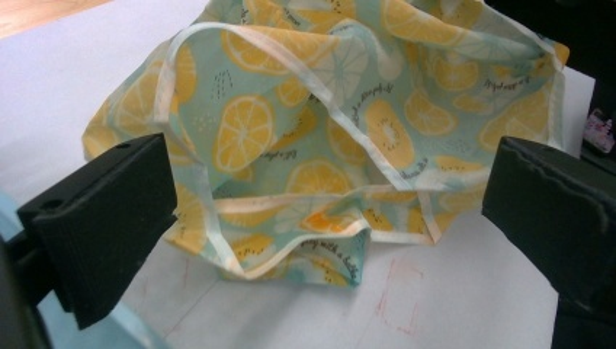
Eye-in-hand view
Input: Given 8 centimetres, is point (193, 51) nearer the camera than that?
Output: Nope.
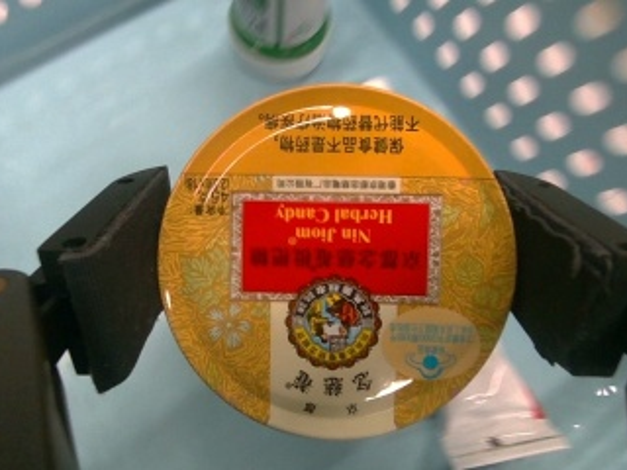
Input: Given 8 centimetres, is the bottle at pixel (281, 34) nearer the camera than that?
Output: Nope.
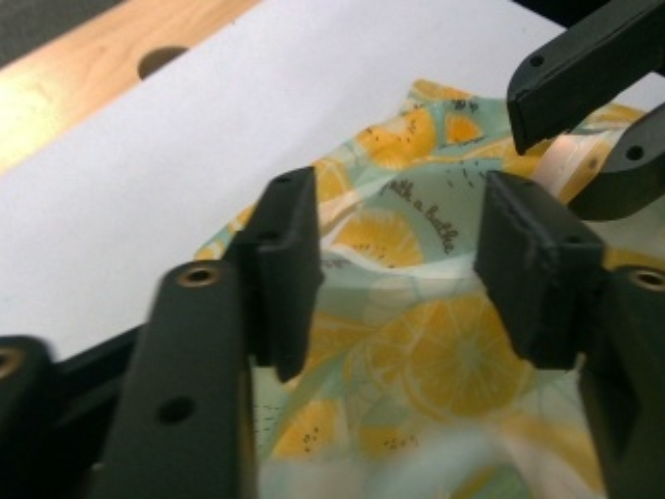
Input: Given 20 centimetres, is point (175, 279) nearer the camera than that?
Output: Yep.
